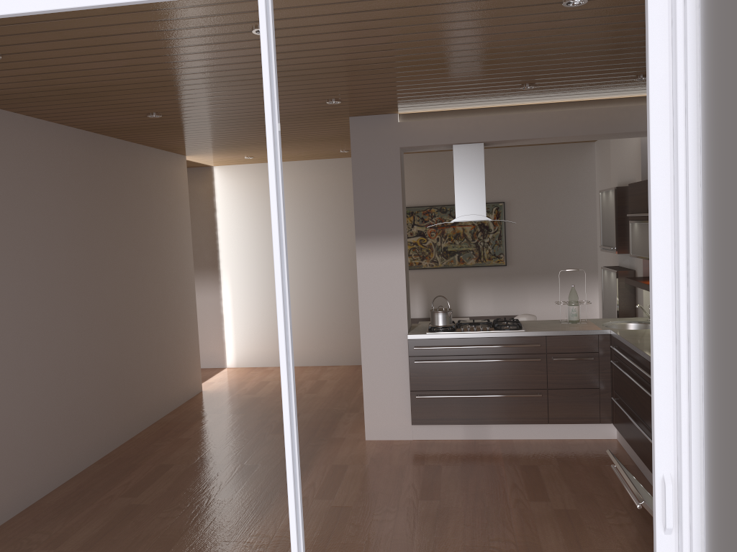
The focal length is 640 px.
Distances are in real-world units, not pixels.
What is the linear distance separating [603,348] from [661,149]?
11.7 feet

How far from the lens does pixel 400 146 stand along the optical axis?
5.17 m

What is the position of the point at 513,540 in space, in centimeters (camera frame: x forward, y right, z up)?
(358, 81, -149)

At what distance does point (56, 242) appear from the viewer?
4792 millimetres

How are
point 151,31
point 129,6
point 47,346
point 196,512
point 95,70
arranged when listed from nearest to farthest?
point 129,6 → point 151,31 → point 95,70 → point 196,512 → point 47,346

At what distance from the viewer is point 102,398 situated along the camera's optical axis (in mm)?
5329

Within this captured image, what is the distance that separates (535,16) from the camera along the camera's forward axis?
2.85m

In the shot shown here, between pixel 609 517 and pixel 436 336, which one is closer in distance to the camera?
pixel 609 517

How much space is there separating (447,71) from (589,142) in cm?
456

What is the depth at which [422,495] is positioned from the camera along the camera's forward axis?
13.9 feet

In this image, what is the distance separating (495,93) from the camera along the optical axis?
452 centimetres

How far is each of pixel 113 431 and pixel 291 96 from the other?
326 centimetres

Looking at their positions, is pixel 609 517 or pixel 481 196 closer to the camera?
pixel 609 517

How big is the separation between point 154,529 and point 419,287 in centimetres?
489

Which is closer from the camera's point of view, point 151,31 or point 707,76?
point 707,76

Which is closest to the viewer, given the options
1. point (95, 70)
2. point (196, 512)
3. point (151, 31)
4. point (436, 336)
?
point (151, 31)

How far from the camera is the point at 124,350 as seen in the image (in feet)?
18.7

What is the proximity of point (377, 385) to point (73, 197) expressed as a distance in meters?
2.87

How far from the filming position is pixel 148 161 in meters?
6.30

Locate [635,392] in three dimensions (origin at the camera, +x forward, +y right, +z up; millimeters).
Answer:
(4338, 1817, -795)

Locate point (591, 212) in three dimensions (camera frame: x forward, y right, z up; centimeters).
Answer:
(783, 273, 78)

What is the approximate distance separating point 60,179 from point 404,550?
3.66m

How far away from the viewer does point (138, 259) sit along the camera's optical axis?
237 inches
